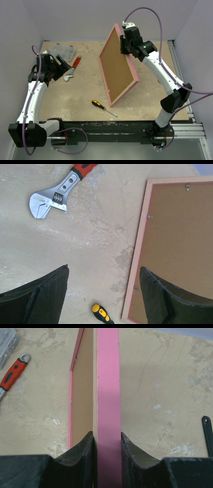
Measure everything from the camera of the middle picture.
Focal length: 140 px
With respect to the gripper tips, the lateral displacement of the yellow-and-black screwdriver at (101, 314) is 1.8 cm left.
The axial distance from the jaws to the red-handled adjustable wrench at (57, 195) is 18.0 cm.
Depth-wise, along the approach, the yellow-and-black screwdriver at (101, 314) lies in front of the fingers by 3.2 cm.
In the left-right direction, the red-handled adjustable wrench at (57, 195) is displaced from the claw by 10.0 cm left.
